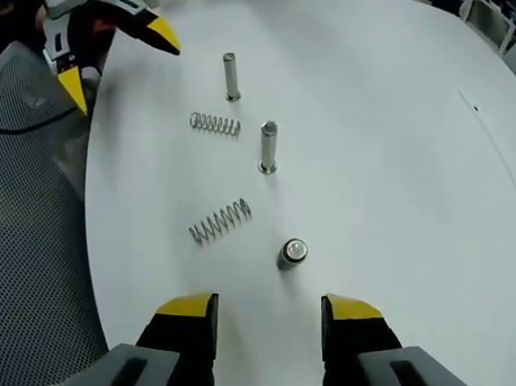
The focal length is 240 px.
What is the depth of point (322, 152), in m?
0.23
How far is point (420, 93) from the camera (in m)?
0.27
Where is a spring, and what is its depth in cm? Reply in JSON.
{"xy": [224, 220], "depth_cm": 19.8}
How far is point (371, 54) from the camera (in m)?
0.30
